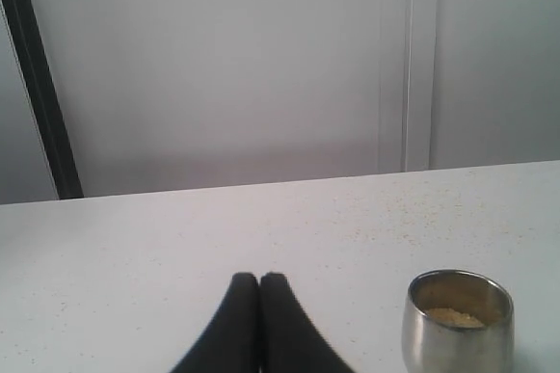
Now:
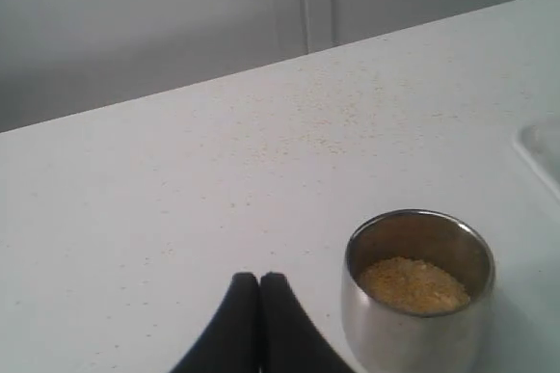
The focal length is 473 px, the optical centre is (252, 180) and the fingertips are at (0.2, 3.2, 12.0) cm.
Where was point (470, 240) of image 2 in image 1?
[496, 292]
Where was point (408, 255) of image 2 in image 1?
[457, 309]
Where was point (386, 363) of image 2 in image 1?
[430, 371]
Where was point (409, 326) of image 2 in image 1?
[446, 335]
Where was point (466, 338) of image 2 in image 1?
[486, 355]
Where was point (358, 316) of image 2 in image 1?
[416, 340]
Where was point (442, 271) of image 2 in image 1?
[480, 323]
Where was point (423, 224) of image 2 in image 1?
[466, 283]
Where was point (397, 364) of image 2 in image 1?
[437, 370]
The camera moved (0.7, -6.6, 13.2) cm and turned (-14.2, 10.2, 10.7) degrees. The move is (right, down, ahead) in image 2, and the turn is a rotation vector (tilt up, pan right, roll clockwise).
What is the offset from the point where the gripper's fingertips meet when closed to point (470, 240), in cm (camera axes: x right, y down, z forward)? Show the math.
Same point in image 1: (496, 292)
Lens distortion: small
With the camera's turn undone = (496, 292) rotated by (14.2, -10.2, -10.7) degrees = (399, 134)
Shift in y = 134 − 240 = -106 px
Pixels from centre = 134 − 180 = -46 px
Depth = (focal length × move down − pixels from centre × move ahead) / shift = (473 × (-6.6) − (-46) × 13.2) / (-106) = (-3121.8 − (-607.2)) / (-106) = -2514.6 / (-106) = 23.7 cm
Right of the camera = (x − centre x) × depth / focal length = (470 − 252) × 23.7 / 473 = 10.9 cm
Down from the camera = (y − centre y) × depth / focal length = (240 − 180) × 23.7 / 473 = 3.0 cm
From the fingertips = (right, down, depth) − fingertips = (10.9, 3.0, 23.7) − (0.2, 3.2, 12.0) = (10.7, -0.2, 11.7) cm
If I closed now, would that point be between the fingertips? no
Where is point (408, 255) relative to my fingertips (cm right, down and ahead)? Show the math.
Same point in image 1: (457, 309)
Lens distortion: small
With the camera's turn undone = (457, 309) rotated by (14.2, -10.2, -10.7) degrees = (367, 156)
Shift in y = 156 − 255 = -99 px
Pixels from centre = 156 − 180 = -24 px
Depth = (focal length × move down − pixels from centre × move ahead) / shift = (473 × (-6.6) − (-24) × 13.2) / (-99) = (-3121.8 − (-316.8)) / (-99) = -2805 / (-99) = 28.3 cm
Right of the camera = (x − centre x) × depth / focal length = (408 − 252) × 28.3 / 473 = 9.3 cm
Down from the camera = (y − centre y) × depth / focal length = (255 − 180) × 28.3 / 473 = 4.5 cm
From the fingertips = (right, down, depth) − fingertips = (9.3, 4.5, 28.3) − (0.2, 3.2, 12.0) = (9.1, 1.3, 16.3) cm
If I closed now, would that point be between the fingertips? no
